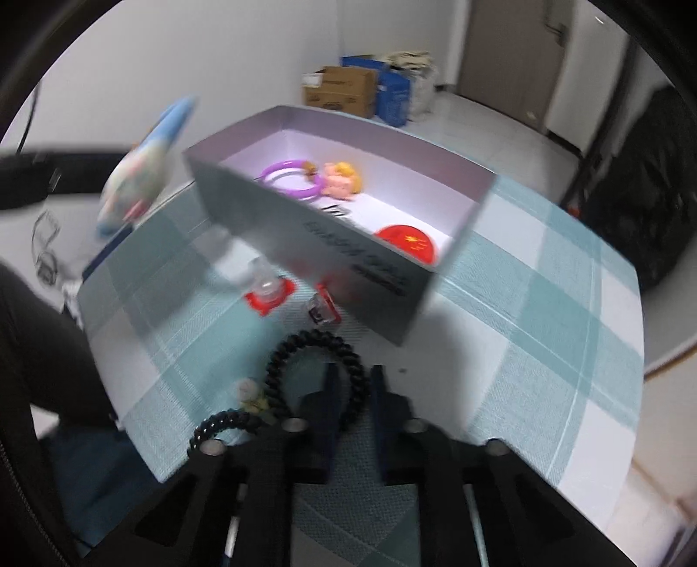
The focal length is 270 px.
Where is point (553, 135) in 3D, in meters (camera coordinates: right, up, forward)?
(1.620, 1.368, 1.427)

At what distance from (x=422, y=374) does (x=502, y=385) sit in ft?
0.15

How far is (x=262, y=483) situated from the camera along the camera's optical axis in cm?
5.3

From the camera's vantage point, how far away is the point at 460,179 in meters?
0.14

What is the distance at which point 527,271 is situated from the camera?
0.555 ft

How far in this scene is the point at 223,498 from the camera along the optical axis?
50mm

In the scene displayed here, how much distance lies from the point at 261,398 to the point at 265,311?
0.05m

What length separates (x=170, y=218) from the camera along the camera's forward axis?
18.6 cm

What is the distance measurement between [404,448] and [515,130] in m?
2.18

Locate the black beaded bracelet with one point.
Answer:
(314, 375)

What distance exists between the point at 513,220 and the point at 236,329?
232mm

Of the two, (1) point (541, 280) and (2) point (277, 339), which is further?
(1) point (541, 280)

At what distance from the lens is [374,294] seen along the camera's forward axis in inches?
4.54

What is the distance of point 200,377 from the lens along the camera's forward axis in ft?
0.40

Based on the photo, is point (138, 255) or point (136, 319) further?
point (138, 255)

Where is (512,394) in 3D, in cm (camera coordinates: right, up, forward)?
(8.6, -5.0, 12.2)

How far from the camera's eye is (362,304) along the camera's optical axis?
5.04 inches

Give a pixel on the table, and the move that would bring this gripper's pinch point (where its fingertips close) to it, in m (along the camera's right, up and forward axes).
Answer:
(545, 305), offset (0.131, 0.034, 0.024)

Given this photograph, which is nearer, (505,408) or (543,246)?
(505,408)
